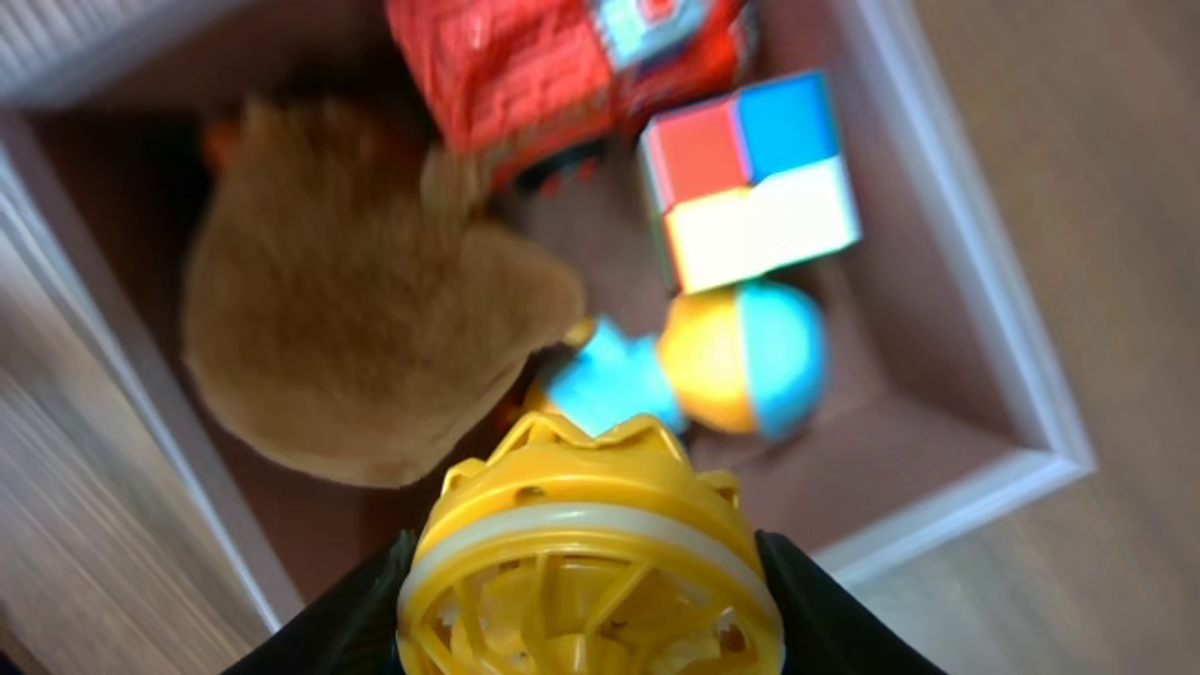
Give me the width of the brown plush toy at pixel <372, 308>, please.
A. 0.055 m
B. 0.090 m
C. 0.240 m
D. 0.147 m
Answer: B
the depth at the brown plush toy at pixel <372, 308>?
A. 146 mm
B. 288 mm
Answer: A
